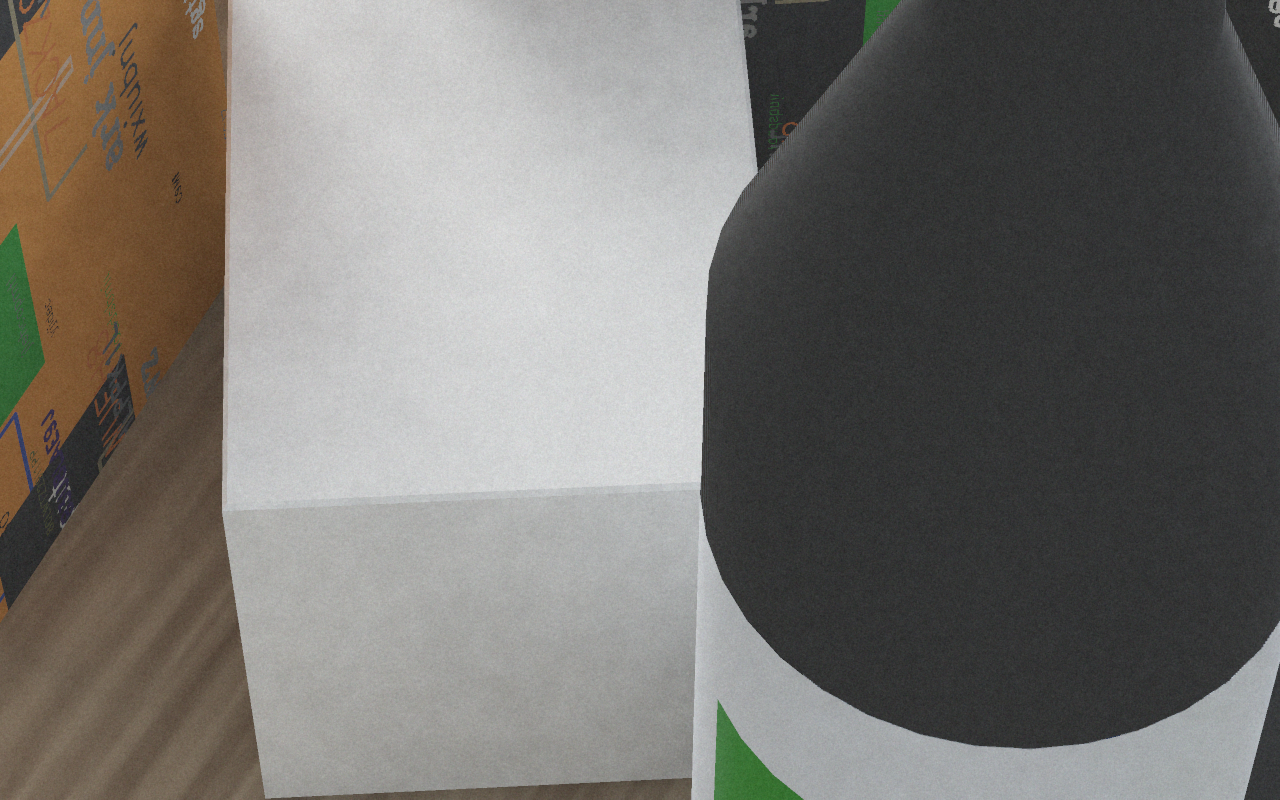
Give me the range from the camera to the box at 472,381. Report lengths in metres. -> Its depth is about 0.554 m.
Distance of the point at 252,229 from the lens? Report lengths in metres. -> Maybe 0.572 m.
The point at 1086,728 and the point at 241,580: which of them is farther from the lens? -> The point at 241,580, it's more distant.
